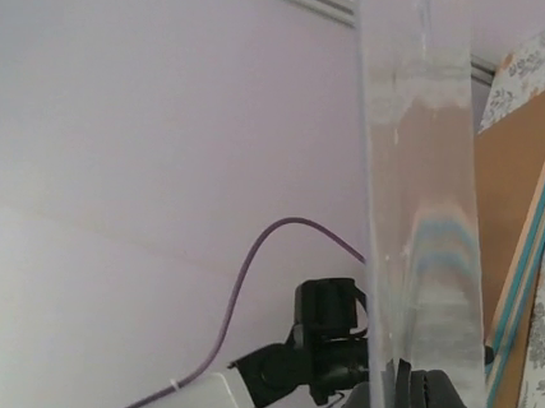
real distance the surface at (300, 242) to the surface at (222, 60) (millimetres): 303
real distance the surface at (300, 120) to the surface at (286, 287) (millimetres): 262
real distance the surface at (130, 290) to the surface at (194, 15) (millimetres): 418
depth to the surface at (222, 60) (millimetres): 868
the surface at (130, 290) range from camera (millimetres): 842
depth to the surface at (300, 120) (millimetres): 873
